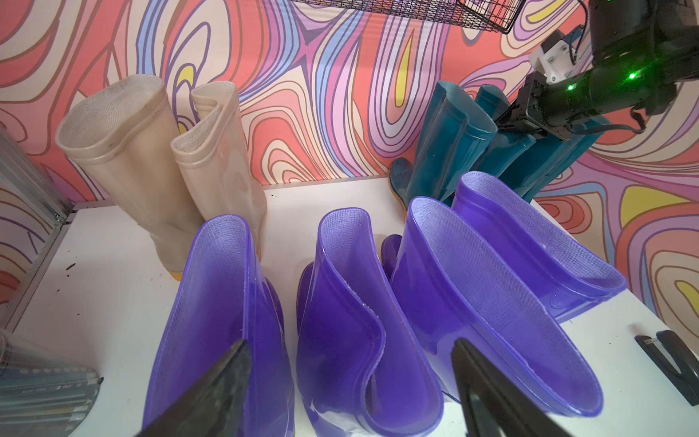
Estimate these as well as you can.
**remaining gripper advance to the beige boot seen at 115,134? Measure in m. Roughly is fine. Reply in plain English.**
0.18 m.

**If the gripper were to line up with the beige boot seen at 115,134, would it shift left or right? Reply in plain English.**
I'm going with left.

